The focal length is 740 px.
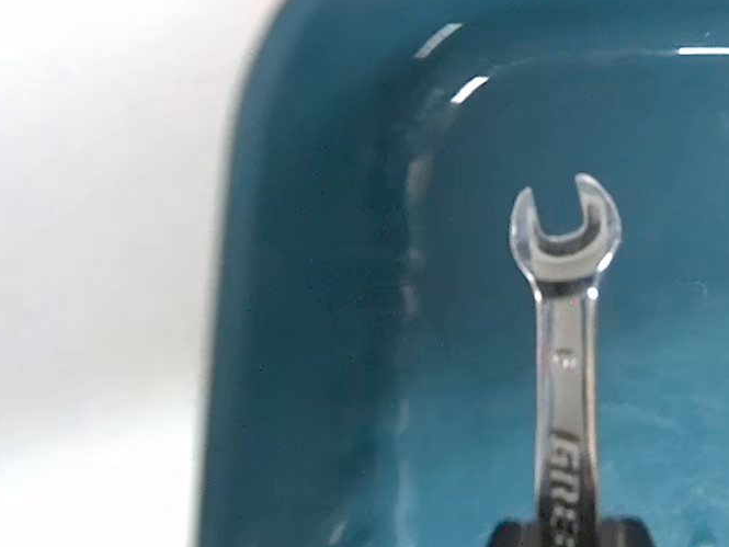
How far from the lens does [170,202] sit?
19.8cm

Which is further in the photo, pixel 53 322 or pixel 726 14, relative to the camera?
pixel 53 322

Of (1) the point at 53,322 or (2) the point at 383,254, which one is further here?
(1) the point at 53,322

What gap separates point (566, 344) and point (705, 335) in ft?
0.238

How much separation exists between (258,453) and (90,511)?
0.278 ft

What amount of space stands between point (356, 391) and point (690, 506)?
0.253ft

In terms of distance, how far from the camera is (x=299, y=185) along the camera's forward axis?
0.138m

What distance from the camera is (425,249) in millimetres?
176

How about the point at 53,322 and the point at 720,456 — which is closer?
the point at 720,456

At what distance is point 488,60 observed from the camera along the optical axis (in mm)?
168

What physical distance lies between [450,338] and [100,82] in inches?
4.19

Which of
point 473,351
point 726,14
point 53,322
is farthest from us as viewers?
point 53,322

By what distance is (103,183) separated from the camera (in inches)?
8.00

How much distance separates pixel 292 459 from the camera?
0.145 m

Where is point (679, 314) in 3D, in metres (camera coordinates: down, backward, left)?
(0.010, -0.161, -0.071)

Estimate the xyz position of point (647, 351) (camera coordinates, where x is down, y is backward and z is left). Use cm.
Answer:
(1.7, -16.3, -6.4)

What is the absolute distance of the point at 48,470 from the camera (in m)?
0.206

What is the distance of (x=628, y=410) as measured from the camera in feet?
0.539

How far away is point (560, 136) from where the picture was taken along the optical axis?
16.7cm

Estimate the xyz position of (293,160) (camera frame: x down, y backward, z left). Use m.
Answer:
(-0.019, -0.135, 0.011)

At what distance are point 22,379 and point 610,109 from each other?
150 millimetres

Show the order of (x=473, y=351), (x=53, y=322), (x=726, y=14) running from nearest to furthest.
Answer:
(x=726, y=14)
(x=473, y=351)
(x=53, y=322)

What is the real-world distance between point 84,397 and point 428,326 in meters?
0.082
